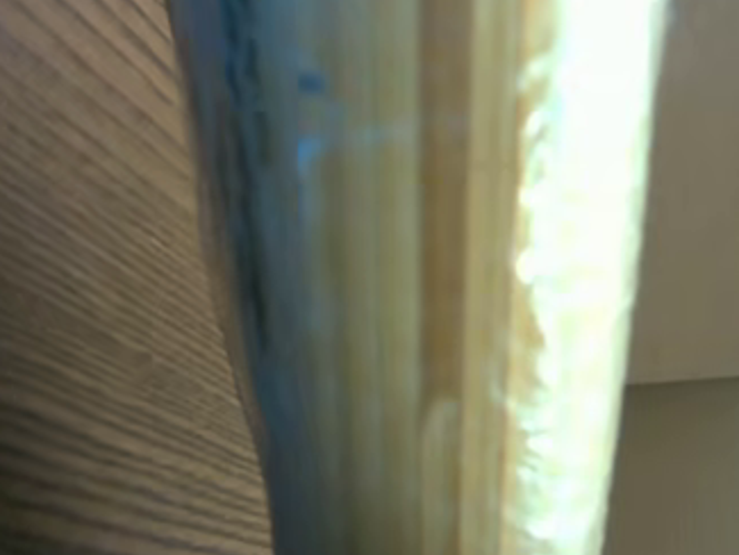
Who's closer to the camera, the spot at pixel 735,203 or the spot at pixel 133,85? Reply in plain English. Answer: Should be the spot at pixel 133,85.
Need to know how much deeper the spot at pixel 192,385 is than the spot at pixel 128,519. Reply in plain English. Answer: The spot at pixel 192,385 is farther by 3.0 centimetres.
Check whether the distance from the camera to the spot at pixel 30,262 exceeds 30 centimetres. Yes or no? Answer: no
Depth of the spot at pixel 17,201 from the viewer? Reply in plain English. Answer: Somewhere near 14.0 centimetres.
